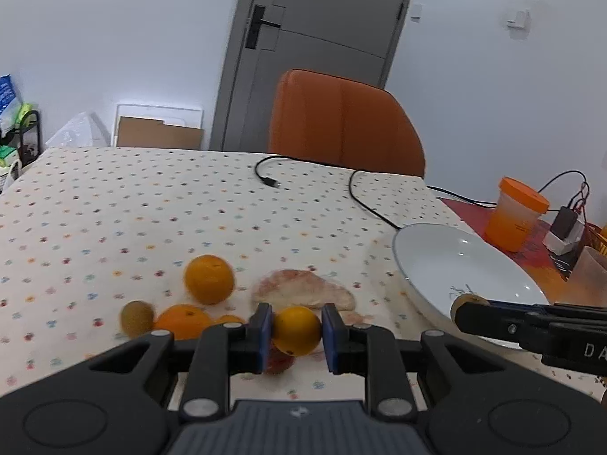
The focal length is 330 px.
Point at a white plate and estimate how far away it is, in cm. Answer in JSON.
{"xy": [444, 261], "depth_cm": 37.4}
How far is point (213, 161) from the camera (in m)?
0.489
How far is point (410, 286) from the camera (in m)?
0.271
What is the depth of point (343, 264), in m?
0.335
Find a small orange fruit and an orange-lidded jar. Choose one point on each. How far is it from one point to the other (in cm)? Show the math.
Small orange fruit: pixel (209, 277), depth ≈ 23.4 cm
Orange-lidded jar: pixel (520, 205), depth ≈ 46.1 cm
Difference across the image ≈ 43.8 cm
Depth difference = 46.1 − 23.4 = 22.7 cm
Straight-line distance = √(difference across the image² + depth difference²) = √(43.8² + 22.7²) = 49.3 cm
